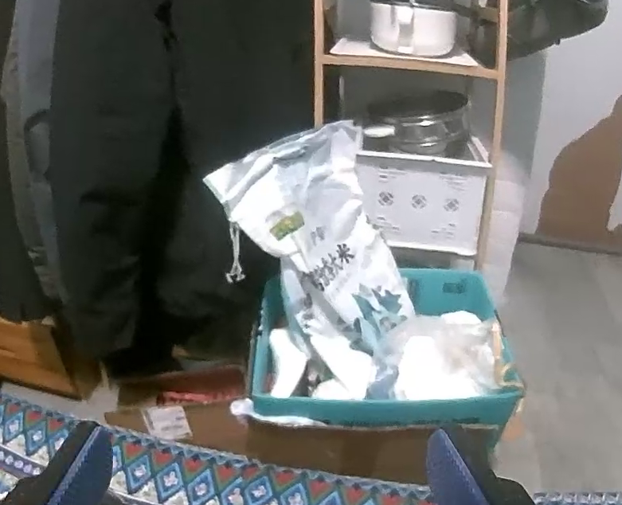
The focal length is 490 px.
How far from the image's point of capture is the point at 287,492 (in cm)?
42.3

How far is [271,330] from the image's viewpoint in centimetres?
72.8

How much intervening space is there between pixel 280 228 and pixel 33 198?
1.175ft

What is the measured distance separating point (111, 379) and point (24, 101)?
68.6 cm

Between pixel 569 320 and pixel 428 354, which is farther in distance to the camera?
pixel 569 320

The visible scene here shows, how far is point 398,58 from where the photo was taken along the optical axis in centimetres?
72.3

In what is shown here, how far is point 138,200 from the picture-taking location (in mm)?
621

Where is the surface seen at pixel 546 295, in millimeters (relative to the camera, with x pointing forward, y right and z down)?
(1385, 726, 115)

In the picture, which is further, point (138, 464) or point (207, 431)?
point (207, 431)

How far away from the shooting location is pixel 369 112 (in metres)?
0.90

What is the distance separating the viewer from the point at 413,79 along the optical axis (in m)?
1.00

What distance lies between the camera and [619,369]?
1.10 m

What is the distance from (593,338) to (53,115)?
136.2 cm

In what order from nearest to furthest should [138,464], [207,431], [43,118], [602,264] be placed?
1. [138,464]
2. [43,118]
3. [207,431]
4. [602,264]

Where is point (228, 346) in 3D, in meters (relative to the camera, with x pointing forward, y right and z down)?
(0.960, -0.163, 0.188)

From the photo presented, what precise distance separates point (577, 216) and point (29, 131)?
1.68m

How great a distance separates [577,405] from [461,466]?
113.1 cm

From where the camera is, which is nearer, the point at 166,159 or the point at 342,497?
the point at 342,497

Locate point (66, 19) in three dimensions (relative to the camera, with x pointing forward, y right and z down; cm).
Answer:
(52.3, -30.2, -30.8)

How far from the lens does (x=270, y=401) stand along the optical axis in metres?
0.58

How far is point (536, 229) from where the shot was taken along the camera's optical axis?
65.05 inches

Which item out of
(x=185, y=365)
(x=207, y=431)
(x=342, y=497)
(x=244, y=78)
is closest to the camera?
(x=342, y=497)

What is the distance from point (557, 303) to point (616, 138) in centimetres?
63.2
